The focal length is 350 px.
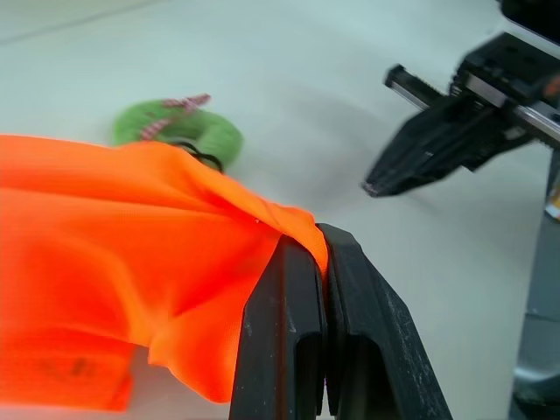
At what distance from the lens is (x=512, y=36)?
0.539 feet

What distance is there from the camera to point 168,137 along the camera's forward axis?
219 millimetres

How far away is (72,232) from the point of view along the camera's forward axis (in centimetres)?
10.9

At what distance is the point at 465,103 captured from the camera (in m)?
0.167

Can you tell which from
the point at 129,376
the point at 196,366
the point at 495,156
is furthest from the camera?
the point at 495,156

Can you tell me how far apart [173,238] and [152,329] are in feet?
0.117

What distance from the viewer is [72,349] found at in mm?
125

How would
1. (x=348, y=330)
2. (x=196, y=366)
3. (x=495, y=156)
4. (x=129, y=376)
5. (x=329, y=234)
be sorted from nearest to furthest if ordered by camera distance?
1. (x=348, y=330)
2. (x=329, y=234)
3. (x=196, y=366)
4. (x=129, y=376)
5. (x=495, y=156)

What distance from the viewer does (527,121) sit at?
157 millimetres

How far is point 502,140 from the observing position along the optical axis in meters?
0.177

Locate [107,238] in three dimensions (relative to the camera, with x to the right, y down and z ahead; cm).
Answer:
(-5.5, 0.9, 11.0)

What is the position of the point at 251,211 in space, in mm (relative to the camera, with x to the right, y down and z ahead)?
(-8, 0, 98)

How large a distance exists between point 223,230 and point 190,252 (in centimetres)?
1.3

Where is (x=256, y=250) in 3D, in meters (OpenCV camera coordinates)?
(-0.007, 0.013, 0.109)

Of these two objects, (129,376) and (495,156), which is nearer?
(129,376)

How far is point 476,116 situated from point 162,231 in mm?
150

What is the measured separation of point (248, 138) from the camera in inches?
9.68

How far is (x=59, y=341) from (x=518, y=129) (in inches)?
8.68

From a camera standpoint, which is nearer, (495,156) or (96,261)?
(96,261)

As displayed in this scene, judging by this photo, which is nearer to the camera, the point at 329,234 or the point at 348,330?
the point at 348,330

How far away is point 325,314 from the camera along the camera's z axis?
7.0 centimetres

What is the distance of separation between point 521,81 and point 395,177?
71 mm

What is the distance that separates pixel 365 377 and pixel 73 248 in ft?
0.317
